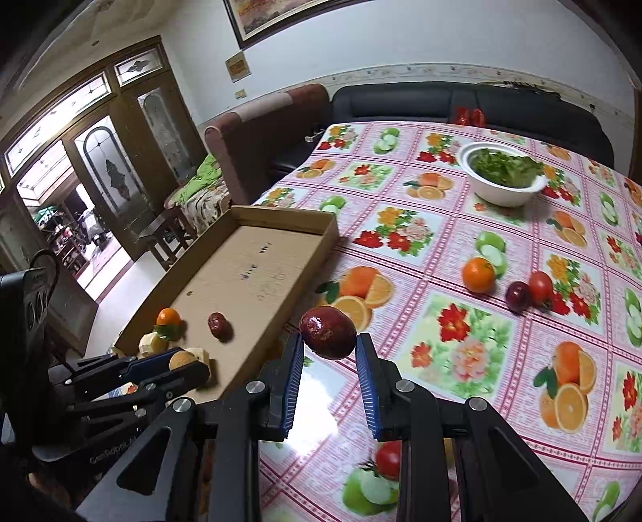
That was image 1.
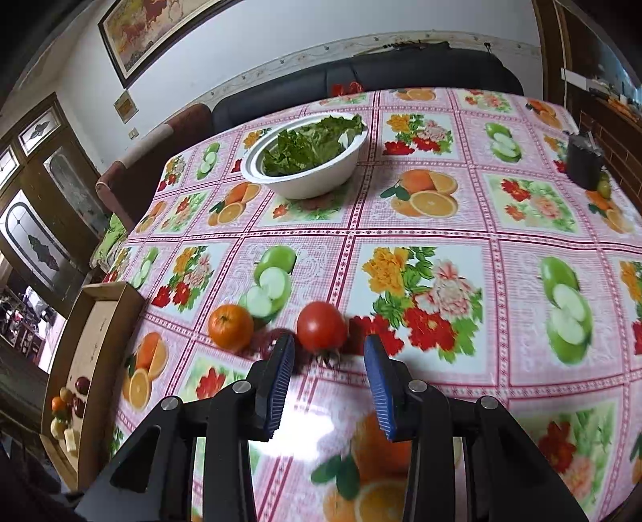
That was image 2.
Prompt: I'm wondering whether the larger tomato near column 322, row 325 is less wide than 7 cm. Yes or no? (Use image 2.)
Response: Yes

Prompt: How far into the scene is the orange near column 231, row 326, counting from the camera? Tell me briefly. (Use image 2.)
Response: Roughly 16 cm from the viewpoint.

